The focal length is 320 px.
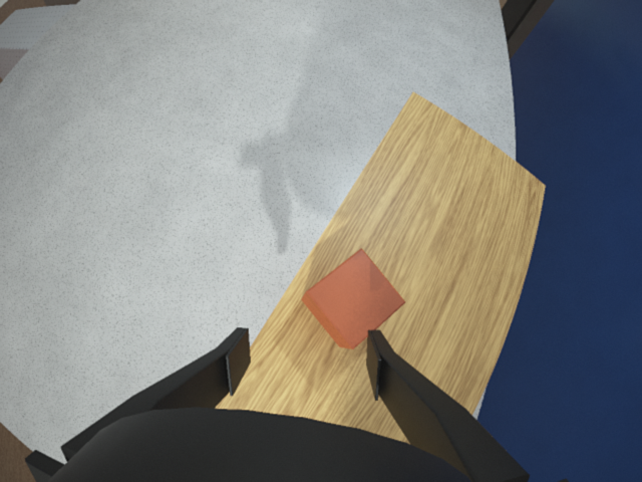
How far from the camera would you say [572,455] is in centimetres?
34.4

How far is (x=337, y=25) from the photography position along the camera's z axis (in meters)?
0.375

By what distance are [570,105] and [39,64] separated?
1.217 metres

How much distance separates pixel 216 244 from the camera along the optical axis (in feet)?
0.868

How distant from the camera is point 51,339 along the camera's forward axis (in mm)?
214

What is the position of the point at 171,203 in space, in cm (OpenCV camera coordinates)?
(-13.8, -3.5, 27.0)

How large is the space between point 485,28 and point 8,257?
78.9 cm

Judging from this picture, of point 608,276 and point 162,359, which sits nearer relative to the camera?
point 162,359

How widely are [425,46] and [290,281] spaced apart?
38.3 centimetres

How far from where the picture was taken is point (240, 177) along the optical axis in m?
0.286

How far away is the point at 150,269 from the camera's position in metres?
0.250

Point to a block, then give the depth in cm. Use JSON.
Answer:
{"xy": [352, 300], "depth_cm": 21.4}

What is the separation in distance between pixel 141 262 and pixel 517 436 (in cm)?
74.8

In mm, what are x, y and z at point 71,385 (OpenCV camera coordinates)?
(-226, 131, 206)

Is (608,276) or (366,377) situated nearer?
(366,377)

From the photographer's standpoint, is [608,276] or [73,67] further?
[608,276]

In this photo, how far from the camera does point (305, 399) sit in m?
0.236

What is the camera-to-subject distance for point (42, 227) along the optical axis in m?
0.242
